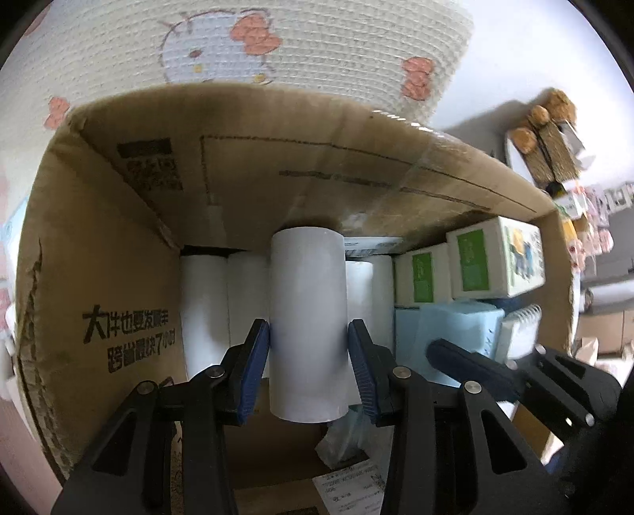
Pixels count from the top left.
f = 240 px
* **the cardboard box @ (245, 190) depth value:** 9.4 centimetres
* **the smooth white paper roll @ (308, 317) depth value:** 11.3 centimetres
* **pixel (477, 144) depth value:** 50.1 centimetres
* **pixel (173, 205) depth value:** 9.7 centimetres
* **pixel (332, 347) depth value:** 11.3 centimetres
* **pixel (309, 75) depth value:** 18.0 centimetres
